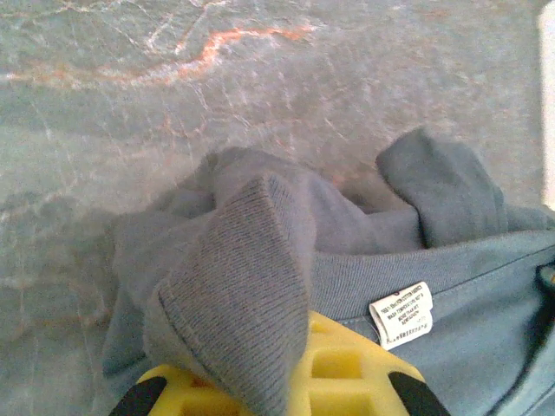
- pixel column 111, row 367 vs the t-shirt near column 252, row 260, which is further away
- pixel column 111, row 367
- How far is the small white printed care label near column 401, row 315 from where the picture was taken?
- approximately 12.3 centimetres
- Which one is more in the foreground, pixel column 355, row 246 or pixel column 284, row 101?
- pixel column 355, row 246
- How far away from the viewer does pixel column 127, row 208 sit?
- approximately 15.4 centimetres
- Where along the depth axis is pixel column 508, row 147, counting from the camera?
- approximately 39.4 centimetres
